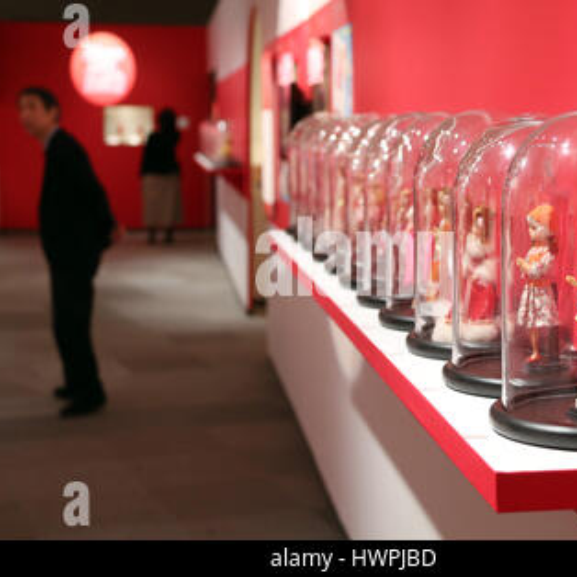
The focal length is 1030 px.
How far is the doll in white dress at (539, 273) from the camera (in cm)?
163.9
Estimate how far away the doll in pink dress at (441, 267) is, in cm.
212.7
